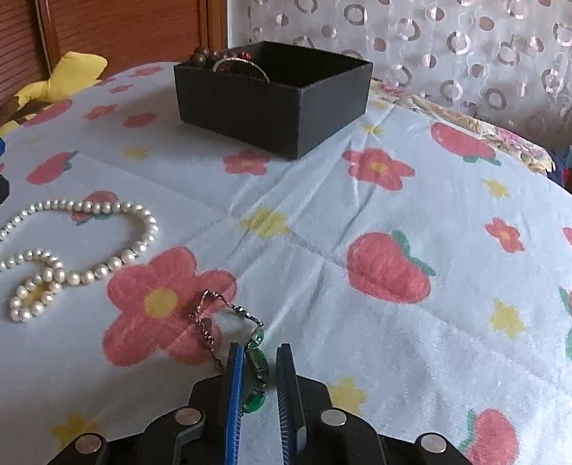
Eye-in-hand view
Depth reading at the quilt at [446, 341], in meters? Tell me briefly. Around 0.136 m.
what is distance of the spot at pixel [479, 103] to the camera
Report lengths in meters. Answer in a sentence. That's 1.646 m.
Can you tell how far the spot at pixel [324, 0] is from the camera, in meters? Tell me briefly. Depth: 1.666 m.
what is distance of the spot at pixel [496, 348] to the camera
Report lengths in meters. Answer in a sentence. I'd estimate 0.133 m.
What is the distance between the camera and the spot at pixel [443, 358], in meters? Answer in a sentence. It's 0.129 m away.
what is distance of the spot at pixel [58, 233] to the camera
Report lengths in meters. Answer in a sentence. The camera is 0.172 m from the spot at pixel [58, 233].
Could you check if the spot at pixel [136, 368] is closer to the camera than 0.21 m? Yes.
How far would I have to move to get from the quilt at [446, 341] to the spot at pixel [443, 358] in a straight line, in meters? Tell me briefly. Somewhere around 0.010 m.
